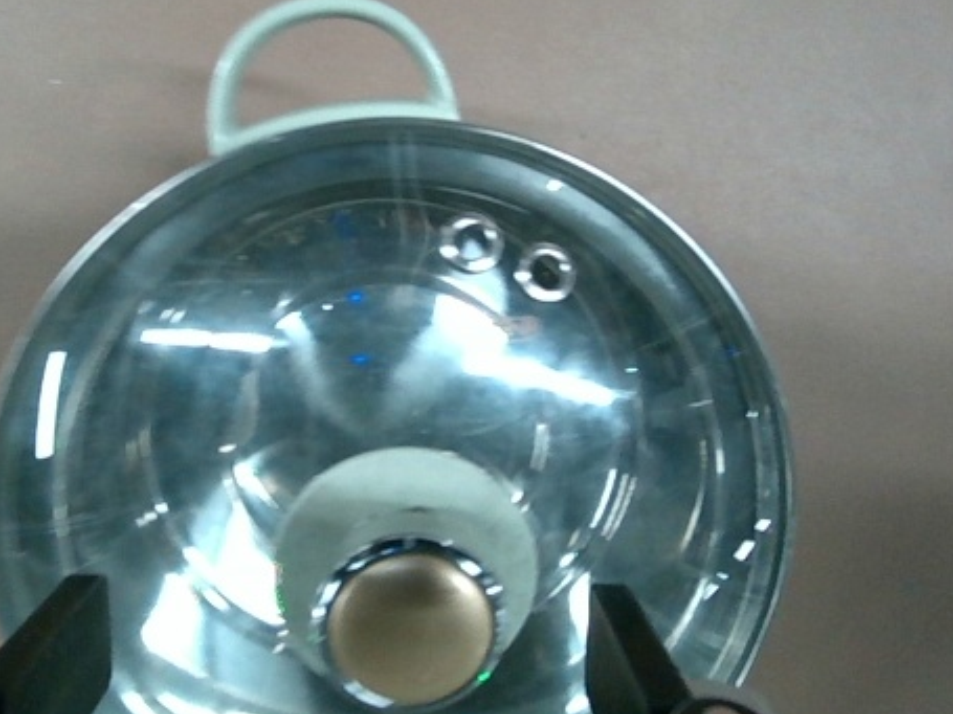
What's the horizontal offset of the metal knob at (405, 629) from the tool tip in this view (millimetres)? right: 11
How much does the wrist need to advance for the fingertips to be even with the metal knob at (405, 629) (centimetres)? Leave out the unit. 2.0
